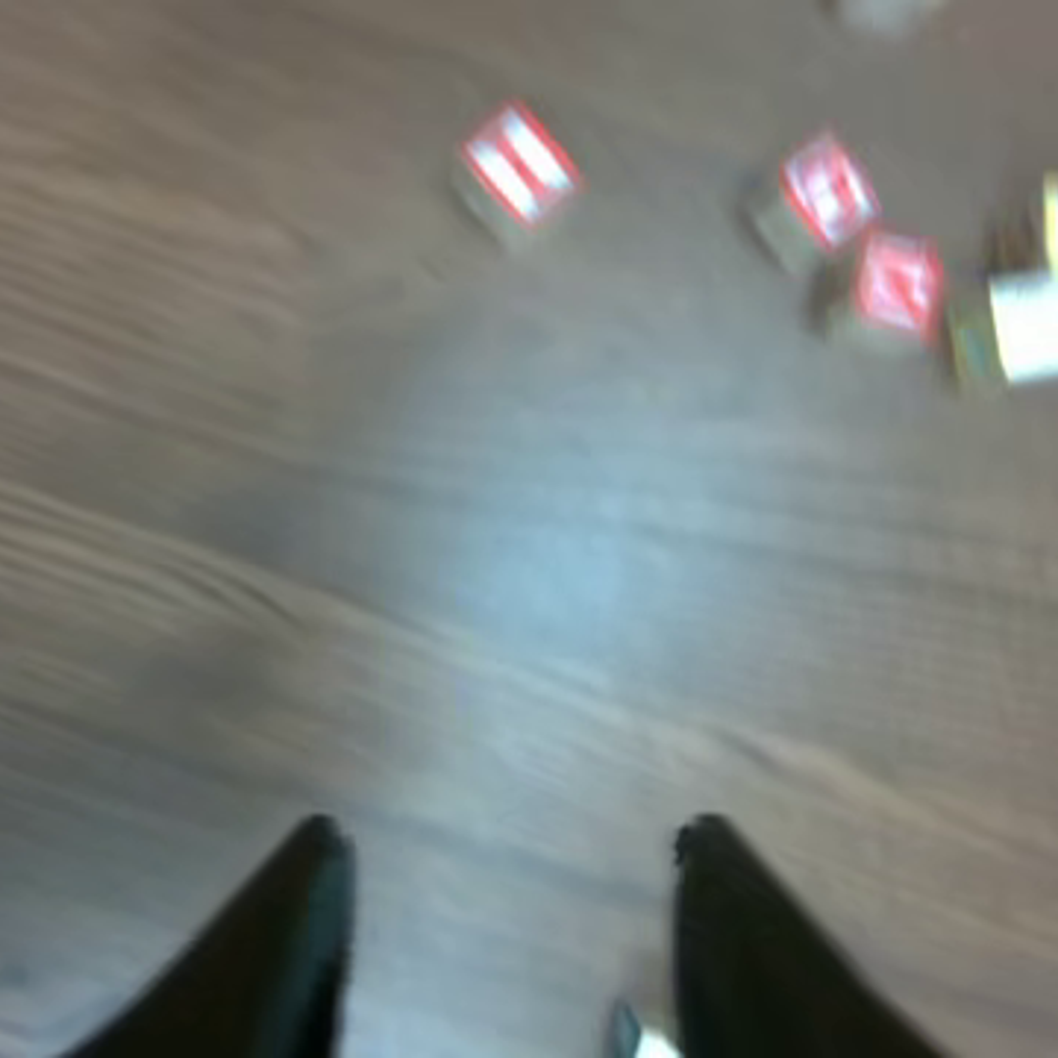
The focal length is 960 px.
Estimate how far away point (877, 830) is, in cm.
37.8
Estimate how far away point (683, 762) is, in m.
0.37
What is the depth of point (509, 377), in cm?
36.4
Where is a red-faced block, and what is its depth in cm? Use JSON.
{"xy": [812, 207], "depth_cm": 34.8}
